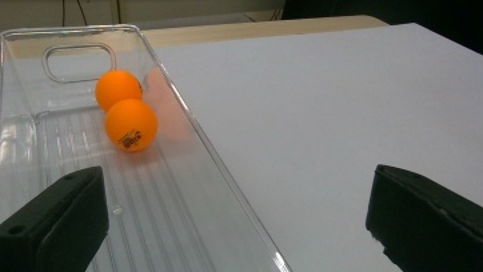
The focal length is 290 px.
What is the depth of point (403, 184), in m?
0.070
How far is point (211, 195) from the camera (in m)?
0.220
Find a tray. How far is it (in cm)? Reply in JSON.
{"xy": [190, 263], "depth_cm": 18.2}
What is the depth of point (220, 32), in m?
0.478
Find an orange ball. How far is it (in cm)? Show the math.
Position in the image: (130, 123)
Opposite edges: (131, 99), (131, 150)
Apparent size = 150 - 99 = 51 px
True size: about 3.8 cm
Distance = focal length * true size / apparent size = 290 * 3.8 / 51 = 21.6 cm
